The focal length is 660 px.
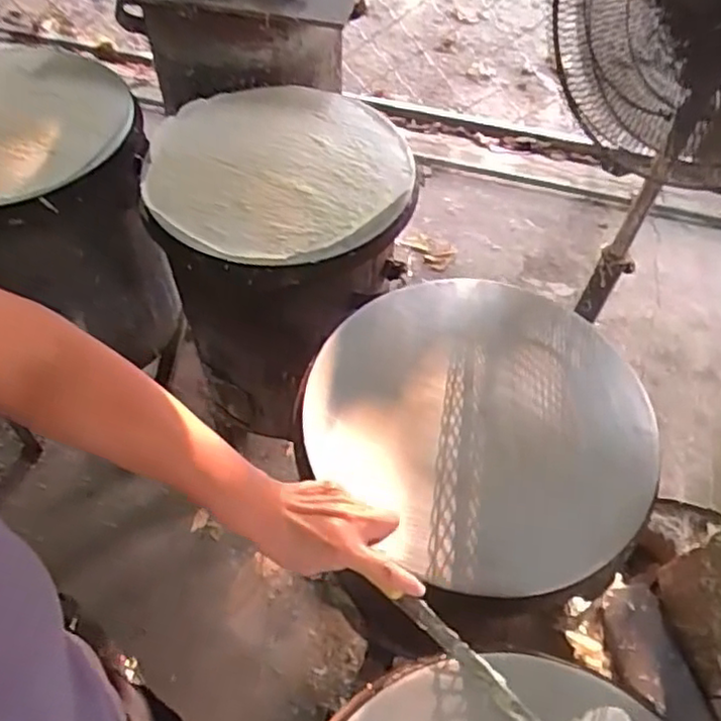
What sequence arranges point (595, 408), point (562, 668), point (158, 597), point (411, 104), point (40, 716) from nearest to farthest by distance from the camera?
point (40, 716) < point (562, 668) < point (595, 408) < point (158, 597) < point (411, 104)

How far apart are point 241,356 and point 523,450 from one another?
0.562 metres

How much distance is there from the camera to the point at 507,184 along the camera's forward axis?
89.19 inches

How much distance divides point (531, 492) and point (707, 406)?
122.0 cm

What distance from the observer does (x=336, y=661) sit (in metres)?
1.371

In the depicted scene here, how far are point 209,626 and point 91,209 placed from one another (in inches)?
35.08

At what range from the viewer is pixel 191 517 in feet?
5.054

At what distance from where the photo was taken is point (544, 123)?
8.530 feet

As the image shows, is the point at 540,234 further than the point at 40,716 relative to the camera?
Yes

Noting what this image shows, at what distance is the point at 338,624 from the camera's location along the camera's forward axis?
56.09 inches

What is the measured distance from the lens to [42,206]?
1000 mm

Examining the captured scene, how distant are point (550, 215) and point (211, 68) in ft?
4.175

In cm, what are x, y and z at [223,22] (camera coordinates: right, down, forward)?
(-24.5, -60.5, 118.6)

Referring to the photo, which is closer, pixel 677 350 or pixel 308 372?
pixel 308 372

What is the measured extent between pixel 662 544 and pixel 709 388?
2.706 ft

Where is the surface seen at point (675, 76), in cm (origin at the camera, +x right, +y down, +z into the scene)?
(46.8, -42.3, 98.6)

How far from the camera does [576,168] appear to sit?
2.325m

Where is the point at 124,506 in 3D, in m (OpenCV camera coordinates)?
(-0.561, 0.347, 1.578)

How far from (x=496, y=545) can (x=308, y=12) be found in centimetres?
99.3

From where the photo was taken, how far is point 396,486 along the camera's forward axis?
0.713 m

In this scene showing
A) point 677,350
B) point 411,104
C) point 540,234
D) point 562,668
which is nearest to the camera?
point 562,668

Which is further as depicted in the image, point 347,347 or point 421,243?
point 421,243

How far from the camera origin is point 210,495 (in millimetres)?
511
